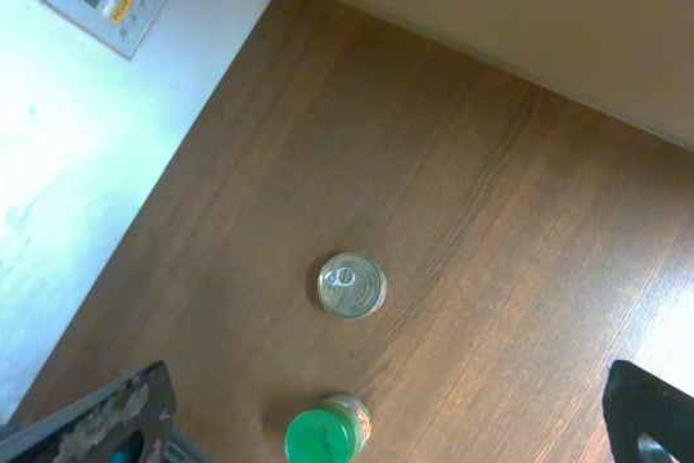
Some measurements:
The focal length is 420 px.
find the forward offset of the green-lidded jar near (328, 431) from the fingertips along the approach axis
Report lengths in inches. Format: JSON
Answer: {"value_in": 8.3}
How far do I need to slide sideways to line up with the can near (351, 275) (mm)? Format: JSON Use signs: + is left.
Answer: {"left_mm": 49}
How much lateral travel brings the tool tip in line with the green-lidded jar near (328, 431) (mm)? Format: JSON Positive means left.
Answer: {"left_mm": 63}
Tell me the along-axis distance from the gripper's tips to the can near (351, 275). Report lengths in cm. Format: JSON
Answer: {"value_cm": 33.9}
